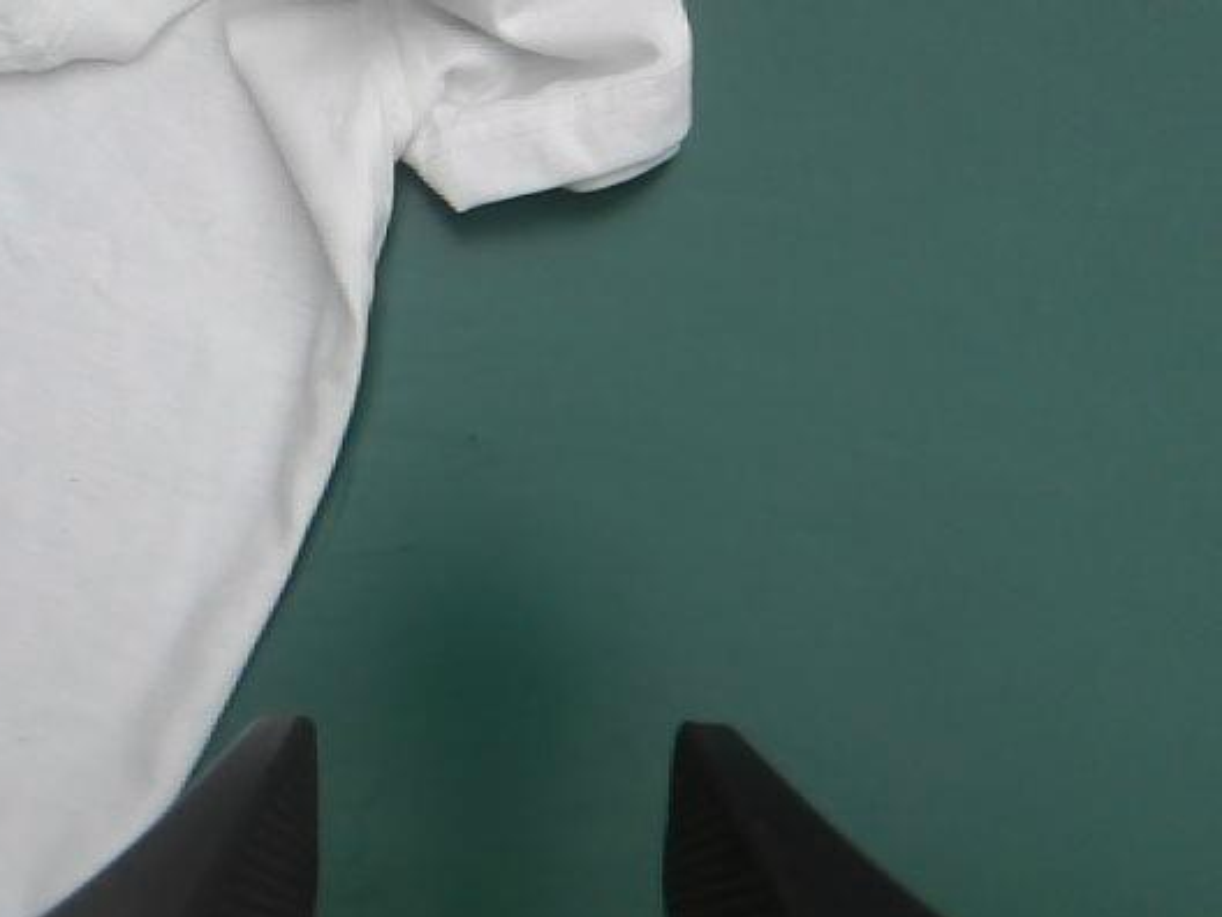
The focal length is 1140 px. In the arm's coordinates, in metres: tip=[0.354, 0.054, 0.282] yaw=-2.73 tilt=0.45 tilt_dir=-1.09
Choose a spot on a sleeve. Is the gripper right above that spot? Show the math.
Sleeve: pixel (531, 93)
Going straight down, the gripper lands at: (499, 678)
Offset right in the image ≈ 0.004 m
Offset up in the image ≈ 0.157 m
Image right, in the arm's axes = (cos(yaw), sin(yaw)) = (cos(-2.73), sin(-2.73)) = (-0.916, -0.400)
Image up, in the arm's axes = (-sin(yaw), cos(yaw)) = (0.400, -0.916)
Move = offset right · image right + offset up · image up = 0.004 · (-0.916, -0.400) + 0.157 · (0.400, -0.916) = (0.059, -0.145) m
Target = tip + move = (0.354, 0.054) + (0.059, -0.145) = (0.413, -0.091) m
Length of the move = √(0.059² + (-0.145)²) = 0.157 m
Lined up (within 0.02 m)? 0.157 ≥ 0.02, so no
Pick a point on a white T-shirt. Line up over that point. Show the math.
White T-shirt: pixel (61, 241)
Going straight down, the gripper lands at: (499, 678)
Offset right in the image ≈ -0.125 m
Offset up in the image ≈ 0.118 m
Image right, in the arm's axes = (cos(yaw), sin(yaw)) = (cos(-2.73), sin(-2.73)) = (-0.916, -0.400)
Image up, in the arm's axes = (-sin(yaw), cos(yaw)) = (0.400, -0.916)
Move = offset right · image right + offset up · image up = -0.125 · (-0.916, -0.400) + 0.118 · (0.400, -0.916) = (0.162, -0.058) m
Target = tip + move = (0.354, 0.054) + (0.162, -0.058) = (0.516, -0.004) m
Length of the move = √(0.162² + (-0.058)²) = 0.172 m
Already lined up (within 0.02 m)? 0.172 ≥ 0.02, so no
